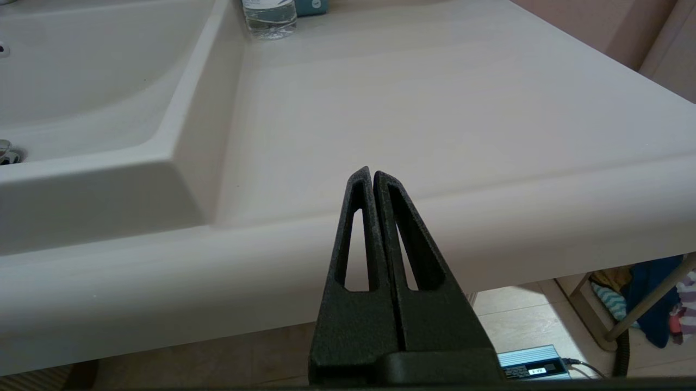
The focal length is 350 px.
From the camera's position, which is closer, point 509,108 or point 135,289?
point 135,289

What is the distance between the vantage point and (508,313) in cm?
99.8

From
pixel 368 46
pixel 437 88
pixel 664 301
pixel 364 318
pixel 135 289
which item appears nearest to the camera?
pixel 364 318

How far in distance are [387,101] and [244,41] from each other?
219 mm

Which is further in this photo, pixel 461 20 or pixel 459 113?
pixel 461 20

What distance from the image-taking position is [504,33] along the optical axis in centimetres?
39.0

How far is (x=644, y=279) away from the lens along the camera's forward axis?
84.7 cm

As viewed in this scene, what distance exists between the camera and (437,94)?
1.029ft

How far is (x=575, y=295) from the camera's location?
3.225ft

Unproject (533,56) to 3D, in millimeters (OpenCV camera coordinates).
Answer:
(184, -141, 346)

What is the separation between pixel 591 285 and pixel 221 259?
1.103 metres

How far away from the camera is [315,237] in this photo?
7.91 inches

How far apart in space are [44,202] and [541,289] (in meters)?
1.155

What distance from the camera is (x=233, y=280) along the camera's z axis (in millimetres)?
197

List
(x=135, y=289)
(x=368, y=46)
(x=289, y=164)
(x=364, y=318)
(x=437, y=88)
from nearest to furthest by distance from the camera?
1. (x=364, y=318)
2. (x=135, y=289)
3. (x=289, y=164)
4. (x=437, y=88)
5. (x=368, y=46)

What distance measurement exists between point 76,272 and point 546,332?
107.6 centimetres

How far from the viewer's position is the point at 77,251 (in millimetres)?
204

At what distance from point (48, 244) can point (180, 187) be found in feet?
0.297

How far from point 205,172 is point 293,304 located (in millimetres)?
103

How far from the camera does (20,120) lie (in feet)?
1.416

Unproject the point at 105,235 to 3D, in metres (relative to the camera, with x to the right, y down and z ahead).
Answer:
(-0.147, 0.023, 0.208)

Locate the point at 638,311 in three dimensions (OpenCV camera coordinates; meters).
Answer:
(0.688, 0.273, 0.823)

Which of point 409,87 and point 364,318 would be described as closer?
point 364,318
